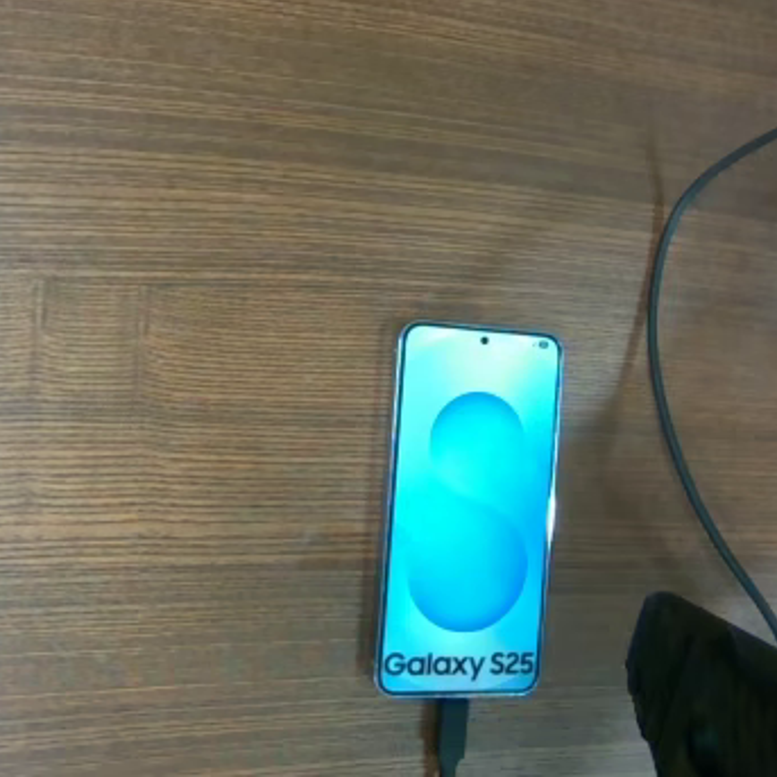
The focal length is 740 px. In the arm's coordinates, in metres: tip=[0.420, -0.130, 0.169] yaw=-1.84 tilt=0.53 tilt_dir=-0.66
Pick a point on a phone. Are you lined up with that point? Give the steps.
Phone: at (476, 377)
Going straight down, the gripper lands at: (172, 477)
Error right in the image ~ 0.118 m
Error up in the image ~ 0.039 m
Image right, in the arm's axes = (cos(yaw), sin(yaw)) = (cos(-1.84), sin(-1.84)) = (-0.266, -0.964)
Image up, in the arm's axes = (-sin(yaw), cos(yaw)) = (0.964, -0.266)
Move = error right * image right + error up * image up = 0.118 * (-0.266, -0.964) + 0.039 * (0.964, -0.266) = (0.006, -0.124) m
Goal = tip + move = (0.420, -0.130) + (0.006, -0.124) = (0.426, -0.254) m
Distance to move = sqrt(0.006**2 + (-0.124)**2) = 0.124 m
Lined up (within 0.02 m)? 0.124 >= 0.02, so no
